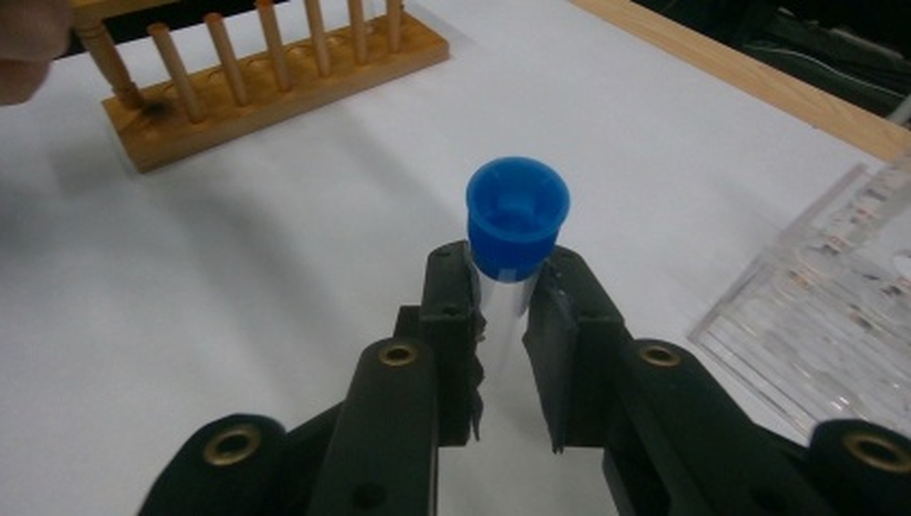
1. Width across the blue cap at (516, 196), please. Tell me briefly.
13 millimeters, roughly.
2. What is the longest dimension of the blue cap at (516, 196)? Answer in a sentence.
It comes to about 20 millimeters.
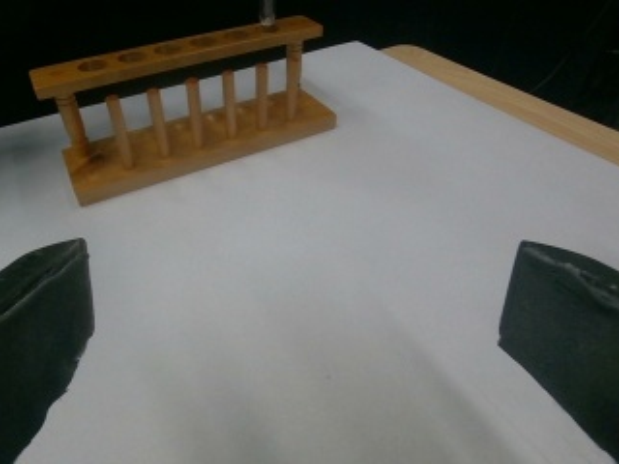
3. Width across the wooden rack at (120, 163), please. Tell me briefly.
104 millimeters, roughly.
4. What is the longest dimension of the wooden rack at (120, 163)? Answer in a sentence.
It comes to about 201 millimeters.
